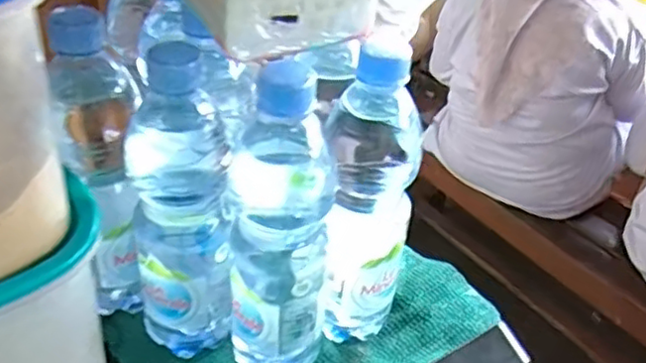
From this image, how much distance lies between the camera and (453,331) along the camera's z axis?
1.719 feet

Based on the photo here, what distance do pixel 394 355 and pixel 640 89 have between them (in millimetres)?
1330

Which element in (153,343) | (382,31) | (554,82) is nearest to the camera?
(153,343)

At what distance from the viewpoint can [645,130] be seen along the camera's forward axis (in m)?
1.634

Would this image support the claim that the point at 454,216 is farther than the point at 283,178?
Yes

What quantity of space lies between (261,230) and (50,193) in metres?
0.125

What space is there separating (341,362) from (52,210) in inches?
9.80

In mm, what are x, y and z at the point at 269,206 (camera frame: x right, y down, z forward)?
(-34, 16, 414)

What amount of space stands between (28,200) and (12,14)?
9.9cm

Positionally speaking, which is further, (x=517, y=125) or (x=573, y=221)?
(x=573, y=221)

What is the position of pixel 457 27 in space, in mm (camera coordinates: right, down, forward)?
(338, -388, 1673)

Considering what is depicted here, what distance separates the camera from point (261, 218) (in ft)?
1.363

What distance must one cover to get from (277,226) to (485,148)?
130.2 cm

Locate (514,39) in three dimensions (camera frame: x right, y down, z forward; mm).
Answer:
(439, -326, 1521)

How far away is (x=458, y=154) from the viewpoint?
1.676m

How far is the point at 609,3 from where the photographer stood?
1.490 m

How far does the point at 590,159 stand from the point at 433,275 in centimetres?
120.4

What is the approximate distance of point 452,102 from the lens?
5.880ft

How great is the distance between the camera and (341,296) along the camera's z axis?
47.6 centimetres

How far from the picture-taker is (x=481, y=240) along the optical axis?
2.191m

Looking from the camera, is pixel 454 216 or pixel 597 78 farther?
pixel 454 216

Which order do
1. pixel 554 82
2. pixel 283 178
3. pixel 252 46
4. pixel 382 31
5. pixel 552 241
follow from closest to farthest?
pixel 252 46 → pixel 283 178 → pixel 554 82 → pixel 552 241 → pixel 382 31

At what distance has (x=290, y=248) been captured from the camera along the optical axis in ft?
1.349
